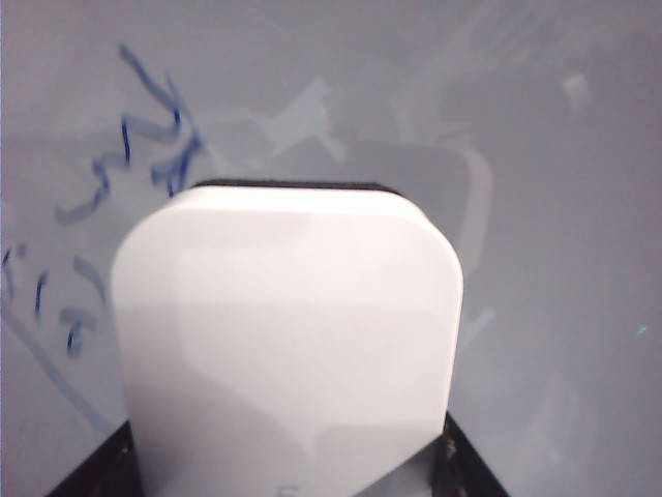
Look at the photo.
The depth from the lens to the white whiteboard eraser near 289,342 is 3.3 in.
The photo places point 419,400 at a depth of 3.5 in.
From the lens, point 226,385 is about 3.4 in away.
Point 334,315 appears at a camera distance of 3.3 in.
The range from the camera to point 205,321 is 3.3 in.
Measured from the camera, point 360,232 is 3.2 in away.
